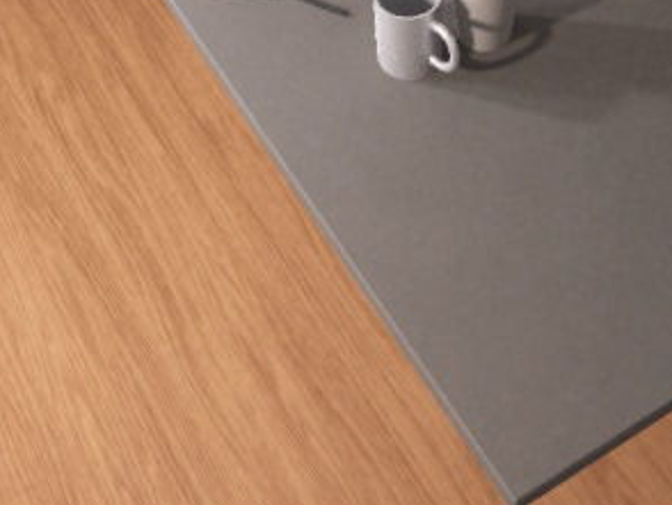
> Where along the depth axis is the cup near x=476, y=1, counting from the camera?
110.3cm
> Please give distance of pixel x=428, y=71 from the mug near x=412, y=37.
6.2cm
> Need depth of the mug near x=412, y=37 from the camera.
111.1cm
> Pixel x=325, y=7 closer than 49cm to the lens?
nope
> Which lies at a shorter distance from the camera: pixel x=428, y=71 or pixel x=8, y=206?
pixel x=428, y=71
> What distance is pixel x=590, y=266 from the camera at?
103.9cm
> Looking at this photo, what's the depth of pixel x=440, y=30?
109.5cm
> What's the z-distance of pixel x=494, y=318 from the camera?
102.0cm
